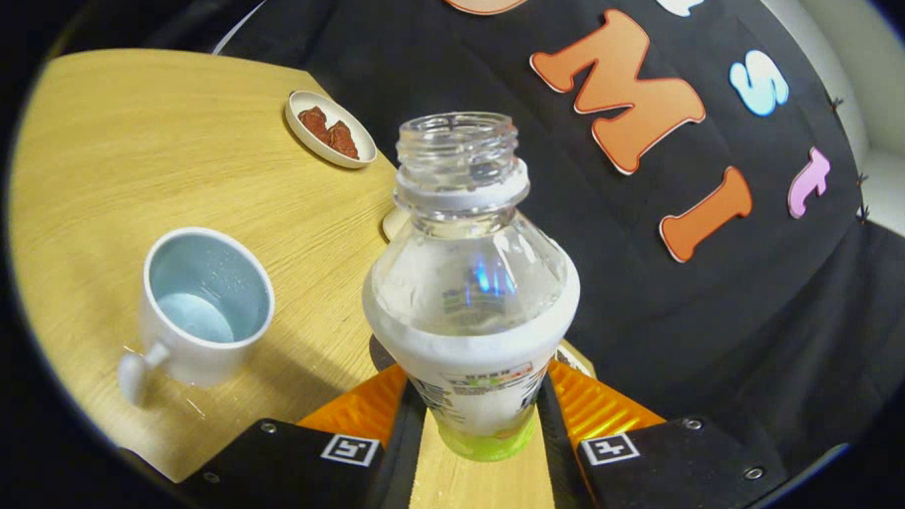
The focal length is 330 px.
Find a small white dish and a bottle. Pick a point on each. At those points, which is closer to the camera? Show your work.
Small white dish: pixel (302, 100), depth ≈ 51.5 cm
Bottle: pixel (470, 286), depth ≈ 7.8 cm
Comparison: 7.8 < 51.5
Closer to the camera: bottle
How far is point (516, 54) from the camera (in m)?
0.615
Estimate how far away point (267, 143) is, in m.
0.401
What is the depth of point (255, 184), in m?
0.335
